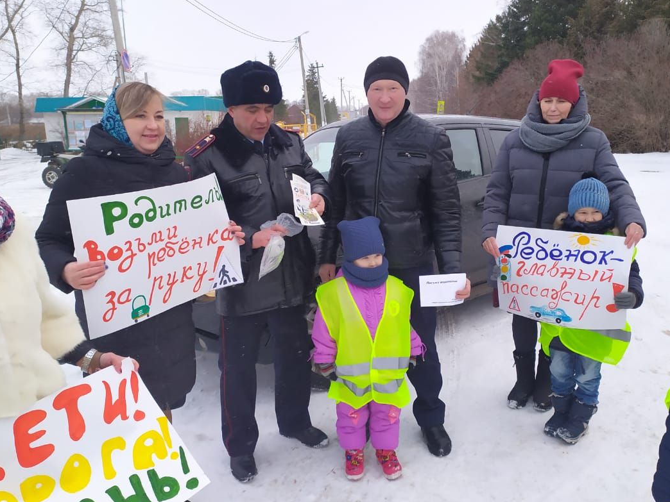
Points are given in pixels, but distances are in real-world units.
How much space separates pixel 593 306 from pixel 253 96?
2084 mm

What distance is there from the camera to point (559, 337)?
2.78m

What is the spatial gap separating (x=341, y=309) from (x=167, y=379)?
90 cm

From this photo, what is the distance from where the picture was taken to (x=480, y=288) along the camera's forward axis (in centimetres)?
441

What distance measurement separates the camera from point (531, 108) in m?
2.89

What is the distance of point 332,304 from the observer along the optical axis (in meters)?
2.55

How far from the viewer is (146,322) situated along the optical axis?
2237 mm

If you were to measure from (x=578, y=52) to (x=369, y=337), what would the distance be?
27.5 metres

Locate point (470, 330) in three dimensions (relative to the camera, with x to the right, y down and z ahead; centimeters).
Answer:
(123, 72, 441)

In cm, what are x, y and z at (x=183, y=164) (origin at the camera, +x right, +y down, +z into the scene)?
(-77, -44, 250)

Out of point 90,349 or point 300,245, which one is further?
point 300,245

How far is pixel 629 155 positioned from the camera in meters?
17.3

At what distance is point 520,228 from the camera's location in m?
2.77

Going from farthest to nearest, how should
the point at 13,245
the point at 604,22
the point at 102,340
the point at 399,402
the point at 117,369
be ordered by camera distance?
the point at 604,22 > the point at 399,402 > the point at 102,340 > the point at 117,369 > the point at 13,245

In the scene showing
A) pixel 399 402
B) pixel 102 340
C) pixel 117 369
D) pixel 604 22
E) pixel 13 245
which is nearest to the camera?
pixel 13 245

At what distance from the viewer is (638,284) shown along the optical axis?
2.55 metres

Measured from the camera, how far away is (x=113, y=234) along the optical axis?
205 centimetres

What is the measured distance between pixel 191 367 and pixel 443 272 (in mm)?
1430

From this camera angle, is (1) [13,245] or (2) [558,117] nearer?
(1) [13,245]

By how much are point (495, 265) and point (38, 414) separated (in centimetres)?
240

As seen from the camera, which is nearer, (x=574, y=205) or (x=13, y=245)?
(x=13, y=245)

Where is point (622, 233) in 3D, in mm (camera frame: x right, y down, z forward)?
(1550, -93, 2587)

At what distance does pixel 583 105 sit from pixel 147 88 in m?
2.35
